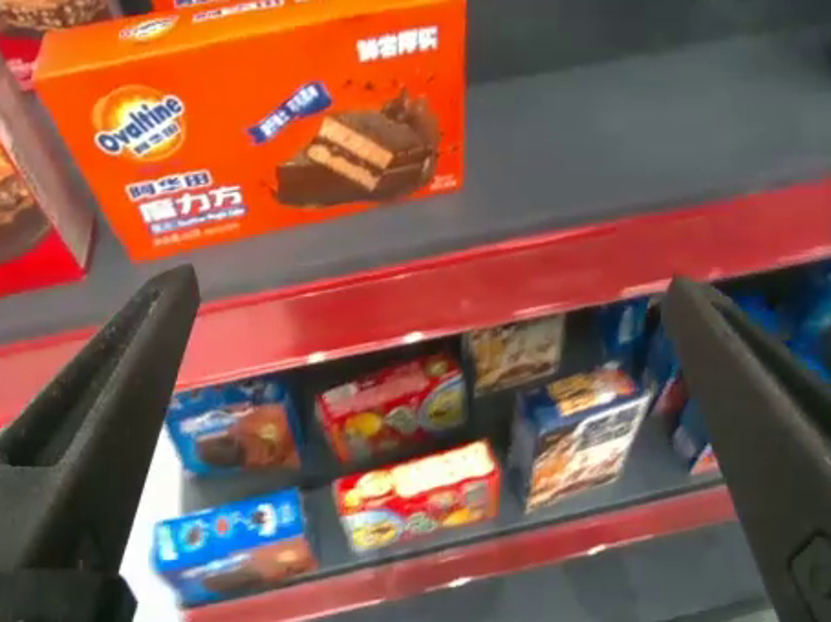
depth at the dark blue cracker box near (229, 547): 49.4 cm
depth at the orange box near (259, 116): 24.5 cm
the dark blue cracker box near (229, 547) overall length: 12.8 cm
